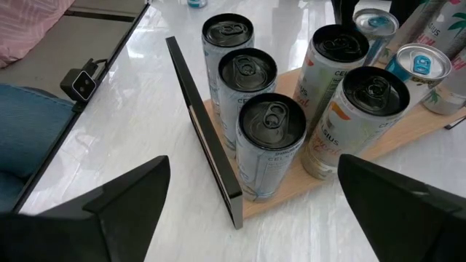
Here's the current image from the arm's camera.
For a robot that picked up the blue-topped can at pixel (419, 64), which way would it carry it to reach the white canned beverage at pixel (338, 44), left or right in the frame? Format: JSON

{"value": "left"}

Keeping the light wooden board at pixel (421, 122) fixed, does the gripper need to slide rightward to come in line with it? Format: JSON

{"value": true}

Would the gripper's fingertips pass the blue-topped can at pixel (419, 64) on a forward move of 22 centimeters? Format: JSON

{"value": true}

